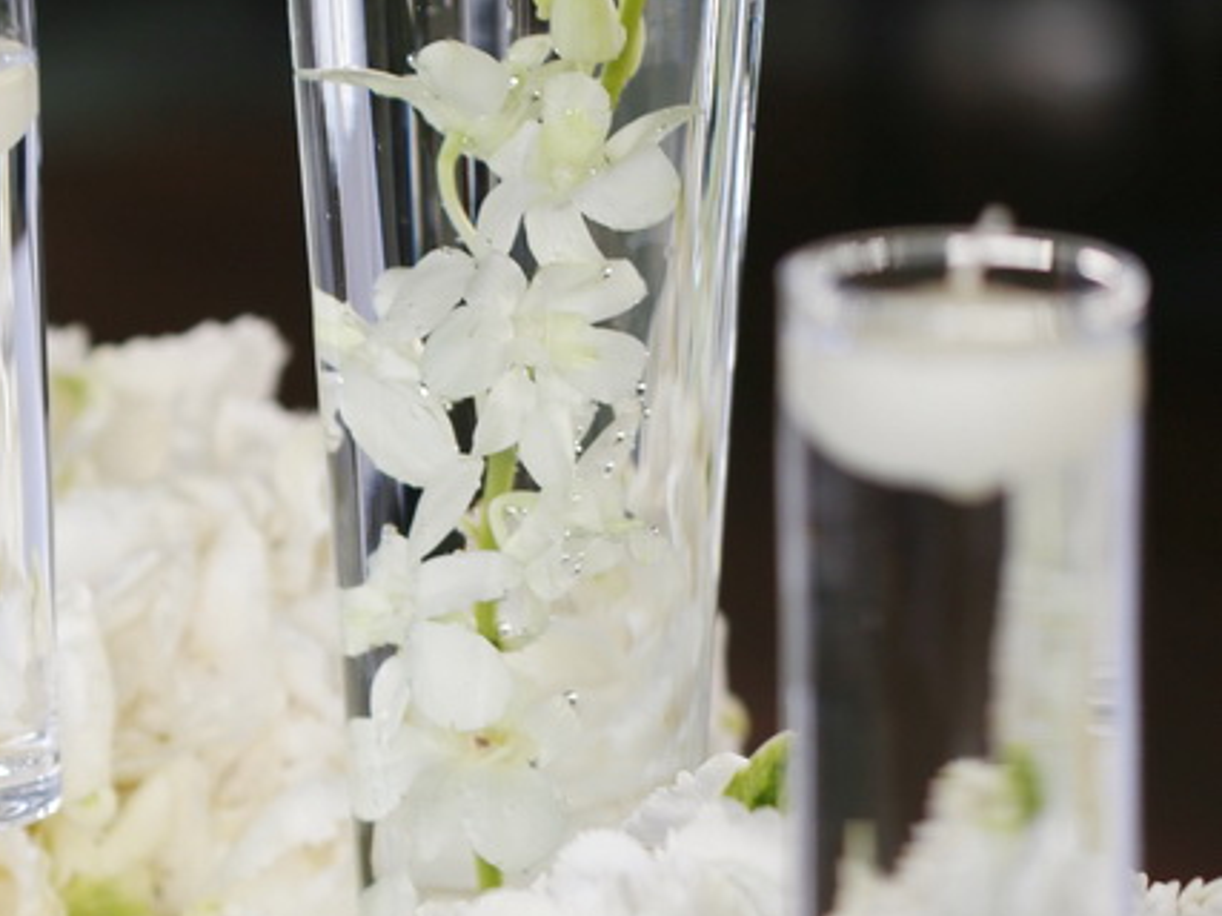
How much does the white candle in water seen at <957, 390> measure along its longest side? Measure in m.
0.056 m
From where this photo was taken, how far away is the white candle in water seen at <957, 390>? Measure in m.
0.890 m
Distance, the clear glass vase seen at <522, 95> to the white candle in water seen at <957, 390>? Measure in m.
0.305 m
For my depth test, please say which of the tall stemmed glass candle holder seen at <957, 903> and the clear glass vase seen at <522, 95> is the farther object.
the clear glass vase
